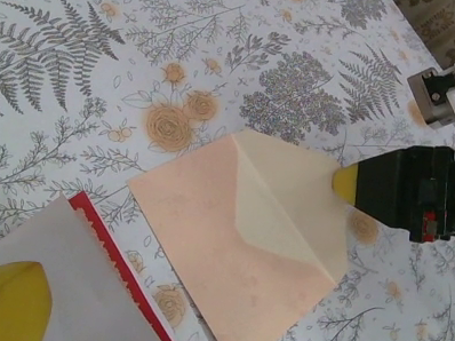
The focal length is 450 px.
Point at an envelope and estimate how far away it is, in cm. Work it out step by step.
Pixel: (246, 215)
Endpoints: (214, 143), (309, 310)
Apparent size = √((309 - 214)² + (310 - 143)²) = 192 px
Real size ≈ 16.3 cm
Depth = focal length × real size / apparent size = 450 × 16.3 / 192 = 38.2 cm
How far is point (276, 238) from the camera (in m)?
0.38
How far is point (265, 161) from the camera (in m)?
0.42
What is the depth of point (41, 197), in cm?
30.0
